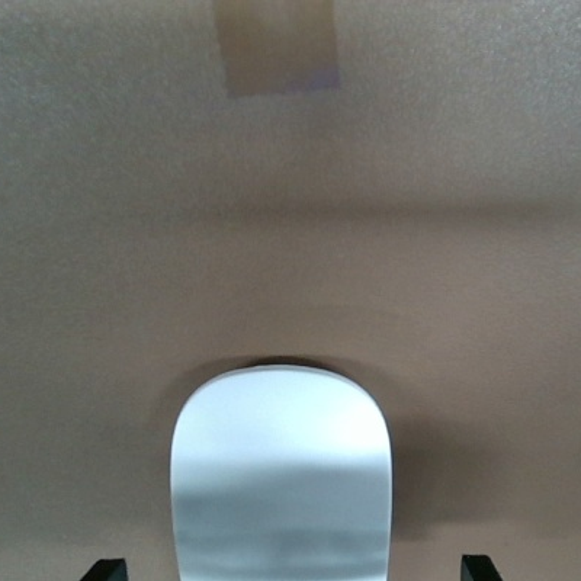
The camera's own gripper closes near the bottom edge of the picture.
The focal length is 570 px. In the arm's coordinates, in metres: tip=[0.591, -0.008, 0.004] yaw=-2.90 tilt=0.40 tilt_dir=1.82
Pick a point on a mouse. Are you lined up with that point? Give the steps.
Mouse: at (282, 516)
Where the gripper would land: (297, 564)
Gap right in the picture ≈ -0.004 m
Gap up in the picture ≈ 0.017 m
Picture right, in the arm's axes = (cos(yaw), sin(yaw)) = (cos(-2.90), sin(-2.90)) = (-0.971, -0.239)
Picture up, in the arm's axes = (-sin(yaw), cos(yaw)) = (0.239, -0.971)
Move = gap right * picture right + gap up * picture up = -0.004 * (-0.971, -0.239) + 0.017 * (0.239, -0.971) = (0.008, -0.016) m
Target = tip + move = (0.591, -0.008) + (0.008, -0.016) = (0.599, -0.024) m
Distance to move = sqrt(0.008^2 + (-0.016)^2) = 0.018 m
Lined up (within 0.02 m)? 0.018 < 0.02, so yes
